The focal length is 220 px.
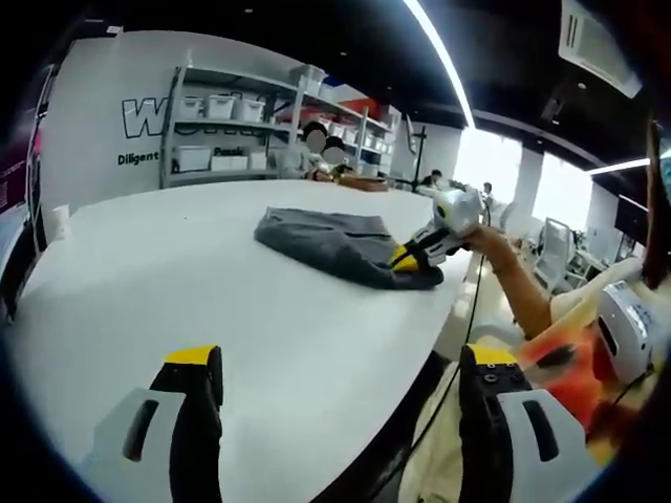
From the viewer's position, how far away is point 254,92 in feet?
7.437

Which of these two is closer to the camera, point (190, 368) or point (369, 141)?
point (190, 368)

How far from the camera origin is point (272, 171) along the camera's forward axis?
2499mm

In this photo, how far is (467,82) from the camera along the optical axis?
8.568ft

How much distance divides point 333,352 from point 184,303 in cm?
19.1

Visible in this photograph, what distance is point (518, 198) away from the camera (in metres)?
4.142

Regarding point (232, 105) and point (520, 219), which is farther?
point (520, 219)

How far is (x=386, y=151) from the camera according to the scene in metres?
4.534

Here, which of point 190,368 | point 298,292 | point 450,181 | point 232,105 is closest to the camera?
point 190,368

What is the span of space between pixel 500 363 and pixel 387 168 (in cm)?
520.2

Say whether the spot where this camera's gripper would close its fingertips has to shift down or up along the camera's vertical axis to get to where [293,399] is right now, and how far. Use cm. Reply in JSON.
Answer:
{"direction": "down", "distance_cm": 7.1}

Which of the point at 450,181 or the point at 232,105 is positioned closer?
the point at 232,105

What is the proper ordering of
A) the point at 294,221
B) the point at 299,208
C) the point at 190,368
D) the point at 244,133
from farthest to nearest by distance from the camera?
the point at 244,133
the point at 299,208
the point at 294,221
the point at 190,368

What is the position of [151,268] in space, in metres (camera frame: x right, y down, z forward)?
(-0.304, 0.028, 0.263)

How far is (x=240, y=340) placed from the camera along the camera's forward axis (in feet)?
0.651

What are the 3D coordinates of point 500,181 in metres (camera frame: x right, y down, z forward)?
(4.033, -1.753, 4.318)

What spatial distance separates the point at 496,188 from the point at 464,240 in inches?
225.11

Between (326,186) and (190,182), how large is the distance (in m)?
1.711

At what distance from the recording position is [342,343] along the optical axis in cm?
22.3

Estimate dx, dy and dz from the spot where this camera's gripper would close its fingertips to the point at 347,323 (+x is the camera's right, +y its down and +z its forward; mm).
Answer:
(12, 34, 129)

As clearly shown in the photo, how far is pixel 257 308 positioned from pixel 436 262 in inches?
11.54

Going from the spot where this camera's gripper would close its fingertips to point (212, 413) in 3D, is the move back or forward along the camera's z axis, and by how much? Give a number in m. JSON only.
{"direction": "back", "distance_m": 0.071}

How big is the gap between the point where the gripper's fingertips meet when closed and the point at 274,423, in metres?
0.093

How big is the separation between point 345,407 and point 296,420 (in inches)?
1.68

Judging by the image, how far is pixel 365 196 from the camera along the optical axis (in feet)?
3.910

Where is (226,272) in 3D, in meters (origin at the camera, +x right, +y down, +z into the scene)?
(-0.170, 0.032, 0.305)

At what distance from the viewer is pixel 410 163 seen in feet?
16.350
